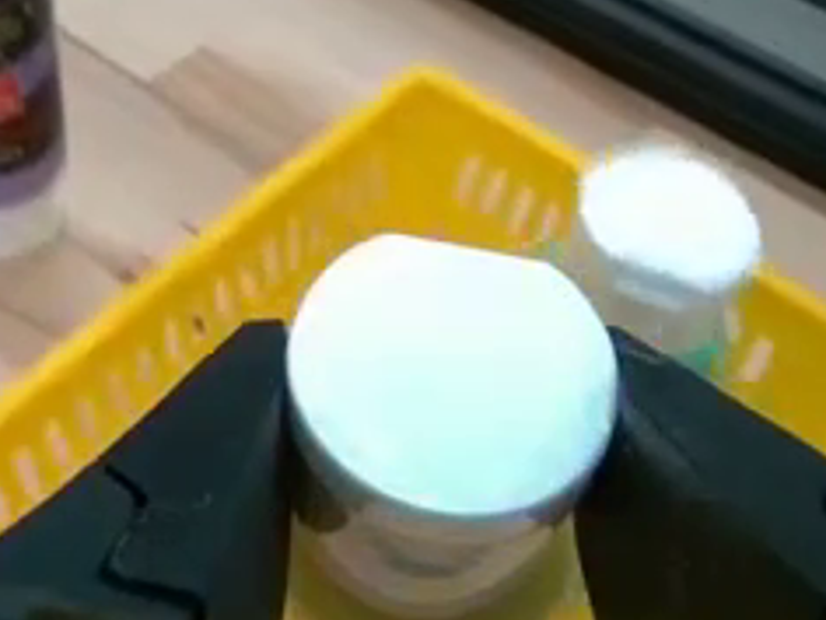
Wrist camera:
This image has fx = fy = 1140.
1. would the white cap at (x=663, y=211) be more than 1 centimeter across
Yes.
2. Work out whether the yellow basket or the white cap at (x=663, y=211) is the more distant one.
The yellow basket.
